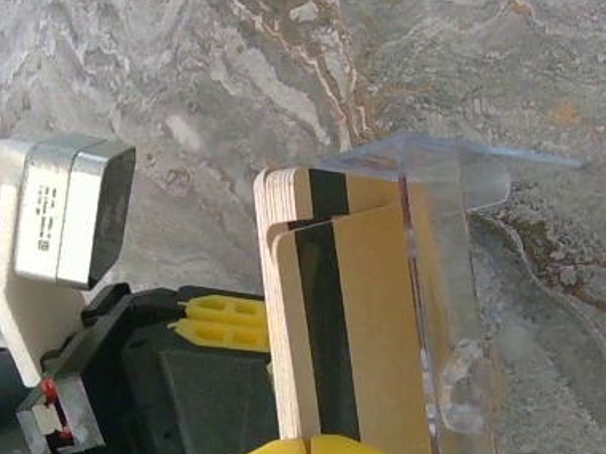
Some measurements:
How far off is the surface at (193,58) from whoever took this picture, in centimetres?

32.0 cm.

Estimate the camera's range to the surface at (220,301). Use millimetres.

234 mm.

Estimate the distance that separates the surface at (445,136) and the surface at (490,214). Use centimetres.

3.2 cm.

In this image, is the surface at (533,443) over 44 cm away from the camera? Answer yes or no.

No.

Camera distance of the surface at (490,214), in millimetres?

209 mm.

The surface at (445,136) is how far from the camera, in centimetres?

22.0 cm.

